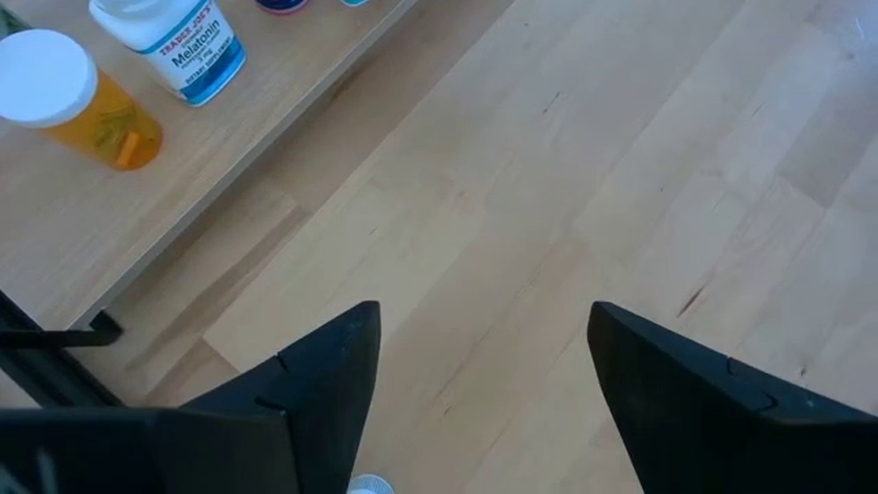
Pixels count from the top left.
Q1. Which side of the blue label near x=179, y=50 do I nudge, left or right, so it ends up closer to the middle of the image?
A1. left

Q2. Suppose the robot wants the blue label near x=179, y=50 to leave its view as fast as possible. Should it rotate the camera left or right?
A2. right

